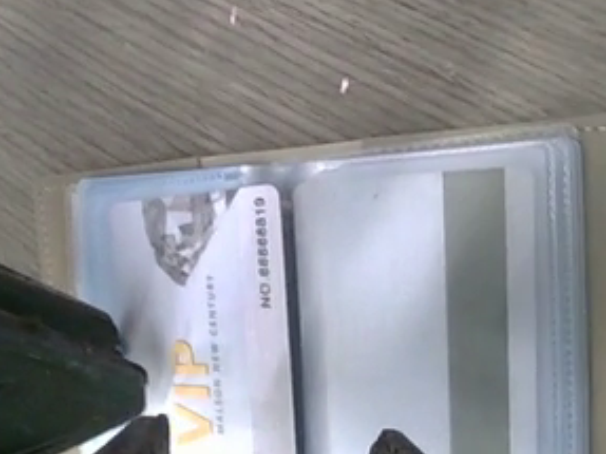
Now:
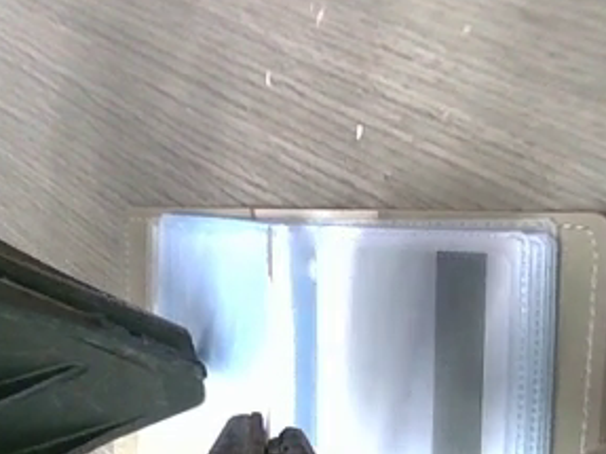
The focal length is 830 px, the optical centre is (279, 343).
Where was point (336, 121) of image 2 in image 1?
[317, 71]
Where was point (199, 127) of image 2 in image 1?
[140, 67]
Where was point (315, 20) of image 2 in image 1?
out of view
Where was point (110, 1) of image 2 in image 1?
out of view
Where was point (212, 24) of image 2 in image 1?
out of view
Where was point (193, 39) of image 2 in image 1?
out of view
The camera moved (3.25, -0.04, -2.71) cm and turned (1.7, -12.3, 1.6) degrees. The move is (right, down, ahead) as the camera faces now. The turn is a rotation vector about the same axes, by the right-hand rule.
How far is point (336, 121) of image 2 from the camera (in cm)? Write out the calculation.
In image 1: (317, 71)
Lens distortion: small
Without the rotation = (317, 71) rotated by (-1.7, 12.3, -1.6) degrees = (491, 86)
Shift in x = 491 − 336 = 155 px
Pixels from centre = 491 − 279 = 212 px
Depth = (focal length × move right − pixels from centre × move ahead) ÷ shift = (830 × 3.25 − 212 × (-2.71)) ÷ 155 = (2697.5 − (-574.52)) ÷ 155 = 3272.02 ÷ 155 = 21.1 cm
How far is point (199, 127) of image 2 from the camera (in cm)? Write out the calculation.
In image 1: (140, 67)
Lens distortion: small
Without the rotation = (140, 67) rotated by (-1.7, 12.3, -1.6) degrees = (313, 99)
Shift in x = 313 − 199 = 114 px
Pixels from centre = 313 − 279 = 34 px
Depth = (focal length × move right − pixels from centre × move ahead) ÷ shift = (830 × 3.25 − 34 × (-2.71)) ÷ 114 = (2697.5 − (-92.14)) ÷ 114 = 2789.64 ÷ 114 = 24.5 cm
